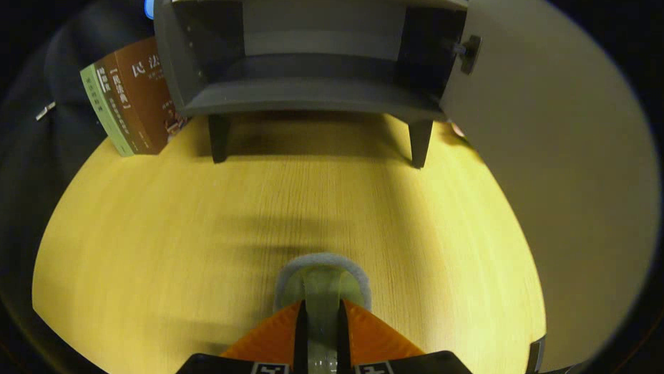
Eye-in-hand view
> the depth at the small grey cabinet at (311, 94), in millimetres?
about 273 millimetres
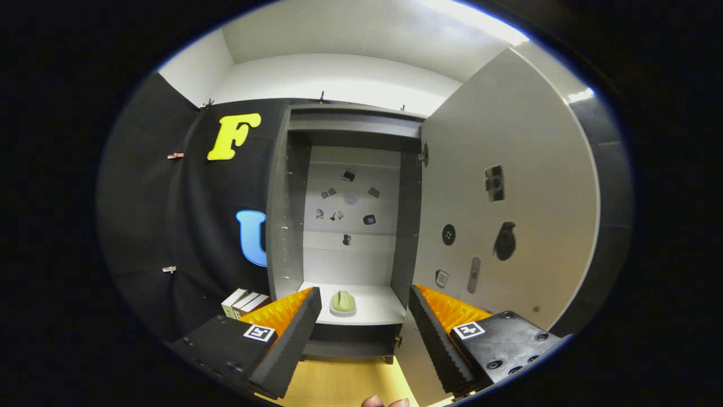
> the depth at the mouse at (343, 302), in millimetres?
about 471 millimetres
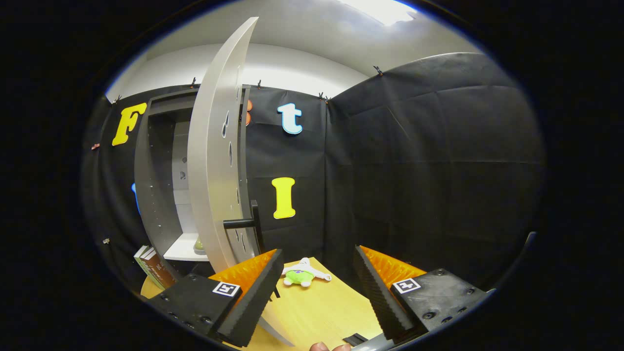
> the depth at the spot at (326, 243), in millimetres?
about 1130 millimetres
